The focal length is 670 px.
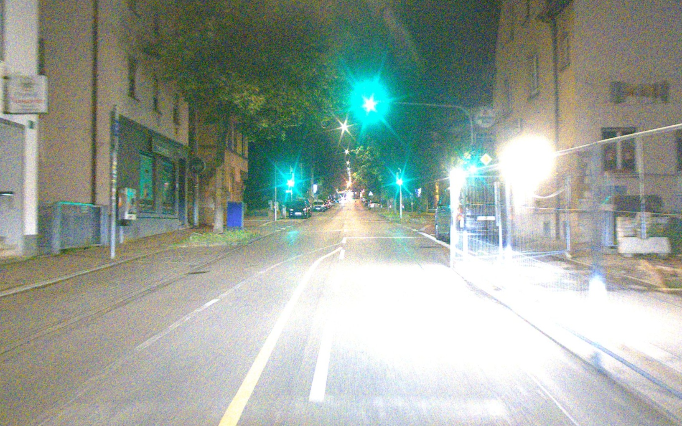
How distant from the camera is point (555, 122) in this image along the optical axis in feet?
75.0

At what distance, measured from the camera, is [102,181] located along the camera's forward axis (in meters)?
22.5

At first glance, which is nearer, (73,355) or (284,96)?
(73,355)

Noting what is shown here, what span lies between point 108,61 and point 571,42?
49.6 ft

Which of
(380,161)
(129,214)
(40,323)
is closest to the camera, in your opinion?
(40,323)

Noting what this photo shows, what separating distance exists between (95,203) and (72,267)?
7344 millimetres

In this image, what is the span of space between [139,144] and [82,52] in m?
4.01

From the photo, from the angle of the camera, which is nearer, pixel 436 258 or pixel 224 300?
pixel 224 300

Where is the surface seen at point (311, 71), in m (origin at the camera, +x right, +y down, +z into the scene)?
(-1.05, -4.95, 24.61)

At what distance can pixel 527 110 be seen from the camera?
86.8 ft

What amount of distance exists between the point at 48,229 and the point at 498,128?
2079 cm

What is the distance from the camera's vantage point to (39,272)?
581 inches

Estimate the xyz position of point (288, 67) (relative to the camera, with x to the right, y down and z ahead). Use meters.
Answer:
(-2.19, -5.81, 28.11)

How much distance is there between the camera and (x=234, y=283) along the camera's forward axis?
1312 cm

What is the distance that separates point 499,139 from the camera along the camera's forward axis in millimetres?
31676

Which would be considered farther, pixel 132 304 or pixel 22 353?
pixel 132 304

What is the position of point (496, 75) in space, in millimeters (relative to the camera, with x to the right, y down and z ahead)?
(7427, -6249, 31828)

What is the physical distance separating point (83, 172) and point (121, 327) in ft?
50.1

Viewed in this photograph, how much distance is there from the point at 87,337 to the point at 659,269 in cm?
987

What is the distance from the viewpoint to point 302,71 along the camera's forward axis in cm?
2614

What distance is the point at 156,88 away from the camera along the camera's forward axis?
91.6ft

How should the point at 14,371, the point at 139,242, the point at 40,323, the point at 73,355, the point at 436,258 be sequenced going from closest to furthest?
the point at 14,371
the point at 73,355
the point at 40,323
the point at 436,258
the point at 139,242

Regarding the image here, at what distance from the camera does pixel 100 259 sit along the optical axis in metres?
18.0
